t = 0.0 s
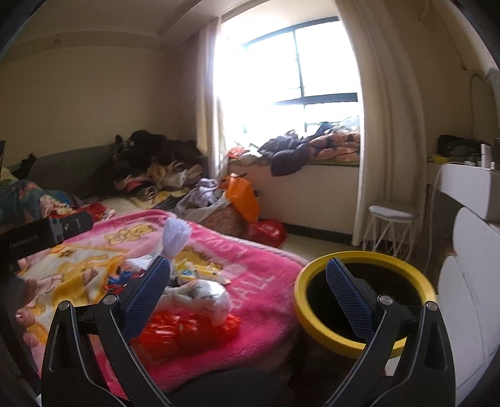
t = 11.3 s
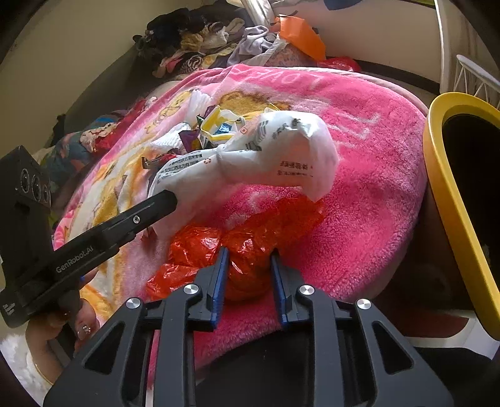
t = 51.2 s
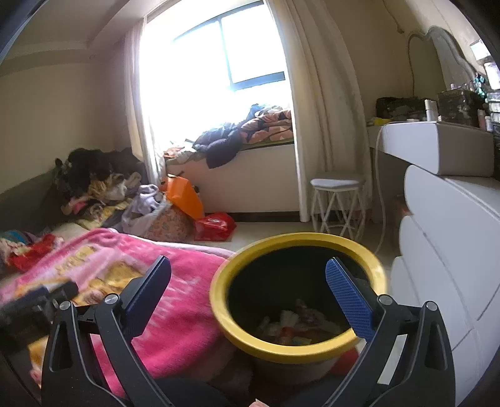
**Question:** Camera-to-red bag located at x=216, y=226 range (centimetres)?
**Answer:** 154.8

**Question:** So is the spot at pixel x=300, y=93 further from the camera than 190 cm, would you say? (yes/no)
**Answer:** no

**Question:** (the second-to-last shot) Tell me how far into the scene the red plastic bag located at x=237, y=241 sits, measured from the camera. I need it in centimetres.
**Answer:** 12.1

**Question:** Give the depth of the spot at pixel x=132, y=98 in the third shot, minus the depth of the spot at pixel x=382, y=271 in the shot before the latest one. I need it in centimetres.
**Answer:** 142.7

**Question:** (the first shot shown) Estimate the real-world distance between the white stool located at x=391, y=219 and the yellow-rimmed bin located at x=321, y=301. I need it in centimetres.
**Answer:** 77.8

